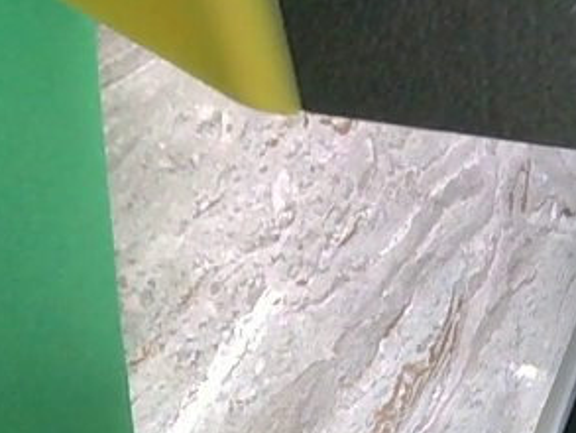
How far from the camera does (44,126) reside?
0.09 m

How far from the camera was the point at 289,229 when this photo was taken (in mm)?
132

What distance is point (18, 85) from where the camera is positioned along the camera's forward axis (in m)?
0.09

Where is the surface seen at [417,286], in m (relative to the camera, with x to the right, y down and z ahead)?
(0.029, 0.015, 0.171)

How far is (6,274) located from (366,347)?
0.278 feet

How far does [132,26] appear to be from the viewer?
0.07 meters

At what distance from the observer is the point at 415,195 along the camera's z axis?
0.17 meters

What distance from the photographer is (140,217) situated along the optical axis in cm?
10.5

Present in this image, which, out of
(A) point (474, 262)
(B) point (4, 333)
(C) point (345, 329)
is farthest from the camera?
(A) point (474, 262)

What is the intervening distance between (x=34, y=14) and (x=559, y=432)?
9.39 inches

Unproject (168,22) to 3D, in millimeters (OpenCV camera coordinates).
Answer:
(-9, -15, 61)

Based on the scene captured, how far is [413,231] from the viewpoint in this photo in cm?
16.6

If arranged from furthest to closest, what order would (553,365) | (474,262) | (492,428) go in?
(553,365) → (492,428) → (474,262)

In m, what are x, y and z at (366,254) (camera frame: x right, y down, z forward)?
(0.016, 0.008, 0.152)

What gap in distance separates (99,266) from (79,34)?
29 mm

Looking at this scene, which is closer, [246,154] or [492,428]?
[246,154]

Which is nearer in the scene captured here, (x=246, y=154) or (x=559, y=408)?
(x=246, y=154)

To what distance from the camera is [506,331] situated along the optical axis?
217 millimetres

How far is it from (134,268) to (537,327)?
0.17m

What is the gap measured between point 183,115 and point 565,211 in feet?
0.57

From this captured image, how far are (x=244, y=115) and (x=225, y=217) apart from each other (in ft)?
0.05

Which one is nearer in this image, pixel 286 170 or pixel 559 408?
pixel 286 170

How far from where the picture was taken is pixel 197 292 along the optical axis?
0.12 metres
